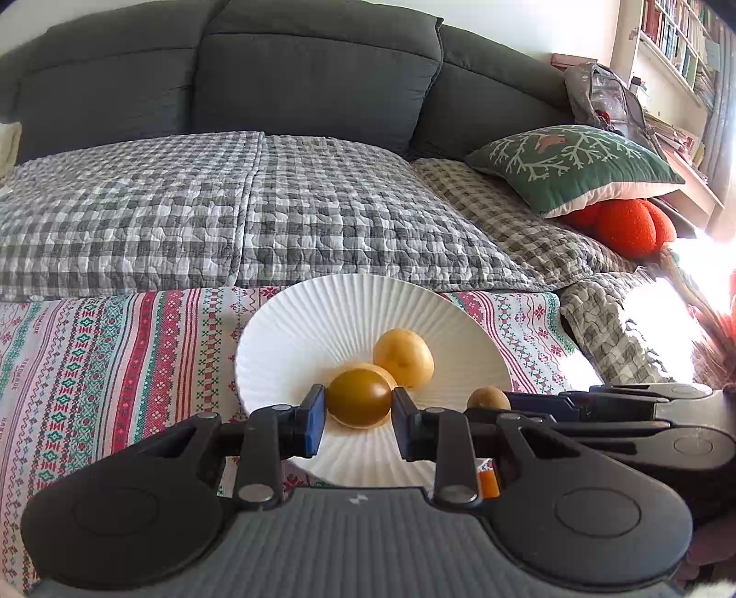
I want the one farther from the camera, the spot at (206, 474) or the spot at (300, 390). the spot at (300, 390)
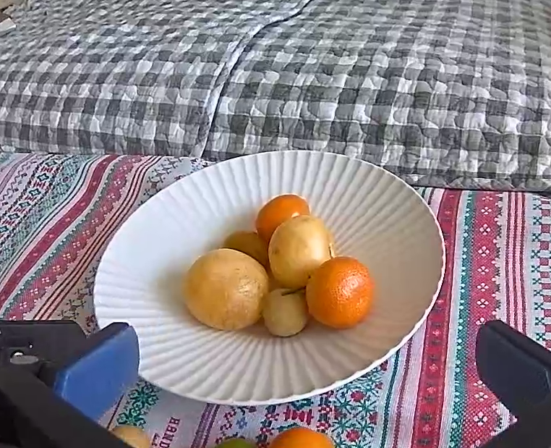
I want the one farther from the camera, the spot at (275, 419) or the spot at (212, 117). the spot at (212, 117)
